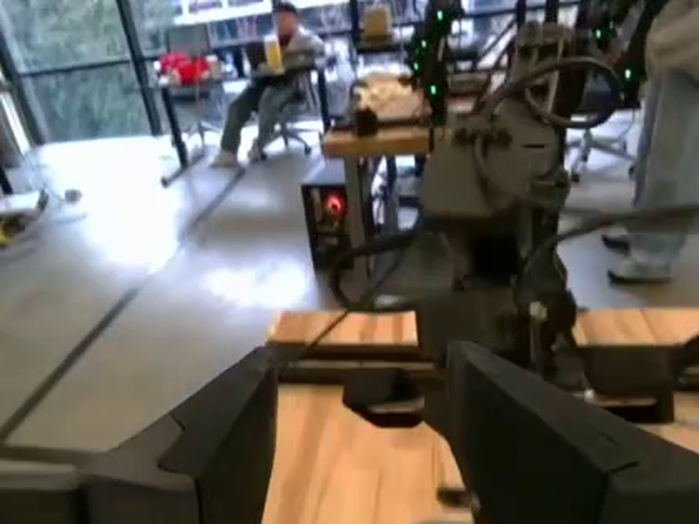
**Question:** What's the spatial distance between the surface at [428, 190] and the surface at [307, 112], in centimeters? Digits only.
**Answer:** 405.9

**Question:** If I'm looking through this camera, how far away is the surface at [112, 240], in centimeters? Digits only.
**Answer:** 331.6

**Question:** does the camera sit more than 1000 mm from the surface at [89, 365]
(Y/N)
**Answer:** Y

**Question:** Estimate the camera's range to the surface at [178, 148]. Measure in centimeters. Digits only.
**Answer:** 442.4

